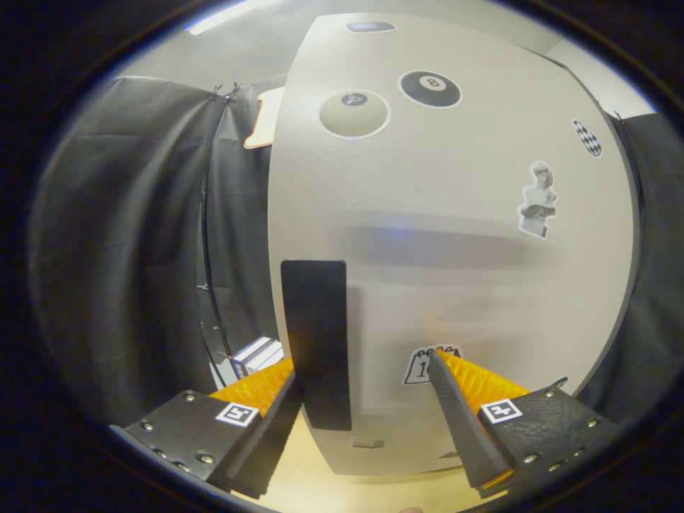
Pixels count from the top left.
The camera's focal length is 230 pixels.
- which of point <239, 402> and the small box near <253, 352> does the camera see from farther away
Use a full sentence.
- Of point <239, 402> and the small box near <253, 352>, the more distant from the viewpoint is the small box near <253, 352>.
- Which of point <444, 296> and point <251, 237> is at the greater distance from the camera? Use a full sentence.
- Of point <444, 296> and point <251, 237>, the more distant from the viewpoint is point <251, 237>.
- Along the viewing direction, how far away is point <479, 233>? (Unit: inches) Round it. Use a full sentence.
- Seen from the camera, point <479, 233> lies at a depth of 5 inches.
- Who is nearer to the camera, point <195, 372> or point <477, 385>? Use a full sentence.
- Of point <195, 372> and point <477, 385>, the shallower in depth is point <477, 385>.
